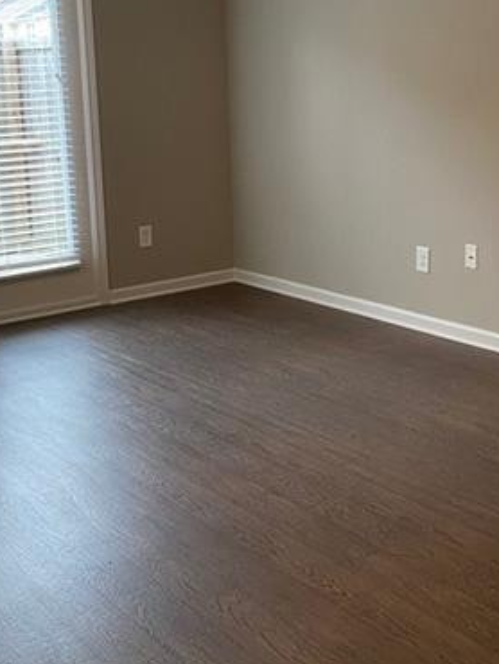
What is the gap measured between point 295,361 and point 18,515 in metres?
1.82

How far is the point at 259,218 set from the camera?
19.9 feet

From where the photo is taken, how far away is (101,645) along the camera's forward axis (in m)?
2.52

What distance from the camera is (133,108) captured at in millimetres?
5711

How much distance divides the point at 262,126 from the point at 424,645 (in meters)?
3.92

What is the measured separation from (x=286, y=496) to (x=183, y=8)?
3.52 m

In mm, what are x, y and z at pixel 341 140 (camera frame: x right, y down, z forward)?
(500, -1034, 5348)

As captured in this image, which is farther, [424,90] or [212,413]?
[424,90]

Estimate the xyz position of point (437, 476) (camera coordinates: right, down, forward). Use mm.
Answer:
(626, 479, 3431)

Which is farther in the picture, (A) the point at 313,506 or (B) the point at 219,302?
(B) the point at 219,302

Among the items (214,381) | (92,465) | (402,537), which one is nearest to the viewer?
(402,537)

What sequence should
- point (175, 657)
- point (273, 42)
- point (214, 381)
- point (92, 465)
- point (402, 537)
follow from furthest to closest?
point (273, 42) > point (214, 381) > point (92, 465) > point (402, 537) > point (175, 657)

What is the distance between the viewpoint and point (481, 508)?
3194mm

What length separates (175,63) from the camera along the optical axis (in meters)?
5.82

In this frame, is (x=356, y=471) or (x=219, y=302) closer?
(x=356, y=471)

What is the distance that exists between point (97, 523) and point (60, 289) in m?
2.76

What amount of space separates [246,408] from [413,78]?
190 centimetres

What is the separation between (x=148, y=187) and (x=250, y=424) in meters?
2.37

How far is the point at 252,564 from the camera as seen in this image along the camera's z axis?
2885 mm

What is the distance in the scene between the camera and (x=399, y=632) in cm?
256

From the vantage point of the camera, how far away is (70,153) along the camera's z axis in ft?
18.2

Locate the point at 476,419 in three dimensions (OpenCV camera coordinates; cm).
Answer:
(87, 33, 393)

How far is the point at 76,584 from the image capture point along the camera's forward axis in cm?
280
